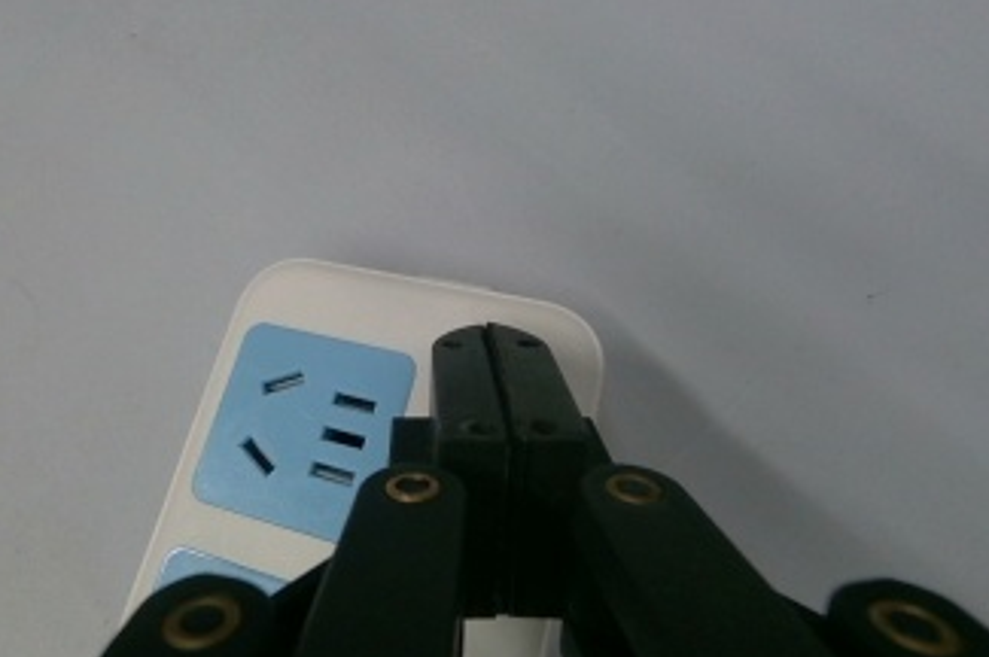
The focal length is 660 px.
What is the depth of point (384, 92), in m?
0.172
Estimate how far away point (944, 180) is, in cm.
13.5
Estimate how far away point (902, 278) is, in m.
0.131
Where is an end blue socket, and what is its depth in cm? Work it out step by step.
Location: (302, 424)
Edge pixels: (273, 521), (333, 340)
Apparent span = √((333 - 273)² + (521 - 340)²) = 191 px
Actual span ≈ 3.3 cm
Depth = focal length × actual span / apparent span = 660 × 3.3 / 191 = 11.4 cm
